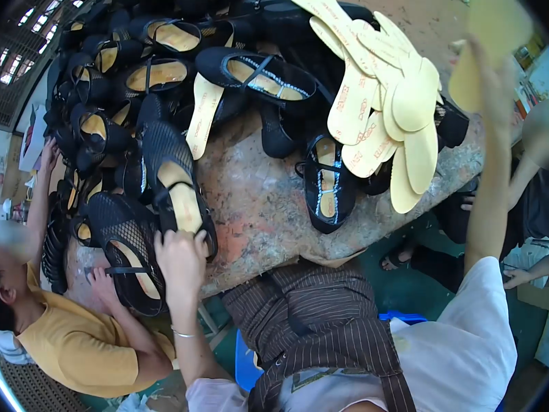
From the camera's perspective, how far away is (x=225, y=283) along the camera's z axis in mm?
441

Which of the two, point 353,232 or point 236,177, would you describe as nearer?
point 353,232

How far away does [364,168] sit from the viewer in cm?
24.6

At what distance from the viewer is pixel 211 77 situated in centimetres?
32.4

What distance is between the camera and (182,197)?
0.374 meters

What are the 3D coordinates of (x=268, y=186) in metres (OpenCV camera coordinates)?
(-0.012, -0.039, 0.425)

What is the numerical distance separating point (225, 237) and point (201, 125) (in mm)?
236

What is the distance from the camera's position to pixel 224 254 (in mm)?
439

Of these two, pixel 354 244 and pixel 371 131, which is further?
pixel 354 244

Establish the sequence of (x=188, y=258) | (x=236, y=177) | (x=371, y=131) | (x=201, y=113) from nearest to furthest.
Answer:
(x=371, y=131), (x=188, y=258), (x=201, y=113), (x=236, y=177)

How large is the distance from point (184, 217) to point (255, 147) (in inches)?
8.03

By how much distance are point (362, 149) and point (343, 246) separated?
8.07 inches

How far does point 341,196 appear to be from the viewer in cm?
38.3

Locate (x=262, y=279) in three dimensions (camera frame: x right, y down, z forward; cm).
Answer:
(-2.9, 18.4, 51.0)

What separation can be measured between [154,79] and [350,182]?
49.6 centimetres

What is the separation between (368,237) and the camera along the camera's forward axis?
1.252 feet

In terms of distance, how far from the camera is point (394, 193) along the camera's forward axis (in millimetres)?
261

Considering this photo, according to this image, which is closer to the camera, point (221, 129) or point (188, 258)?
point (188, 258)

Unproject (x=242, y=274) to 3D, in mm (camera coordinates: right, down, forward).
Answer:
(-67, 145, 432)

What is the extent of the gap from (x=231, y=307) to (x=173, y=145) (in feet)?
1.363

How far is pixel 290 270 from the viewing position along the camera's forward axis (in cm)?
50.9

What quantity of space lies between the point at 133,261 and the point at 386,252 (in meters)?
1.090

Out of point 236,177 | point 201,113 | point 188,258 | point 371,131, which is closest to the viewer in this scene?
point 371,131
